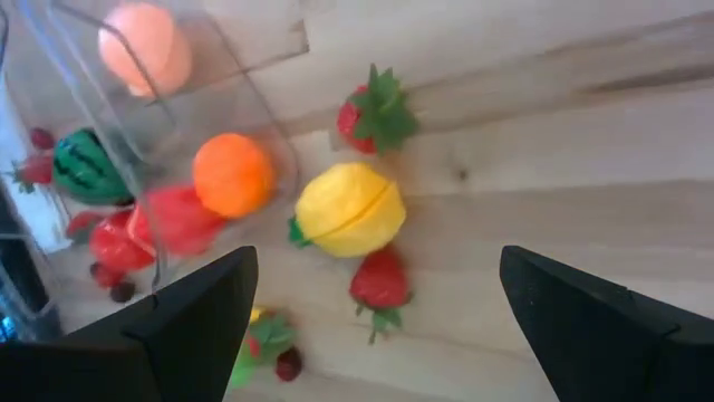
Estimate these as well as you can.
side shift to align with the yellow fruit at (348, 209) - left by 1.4 cm
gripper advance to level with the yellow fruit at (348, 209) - 6.3 cm
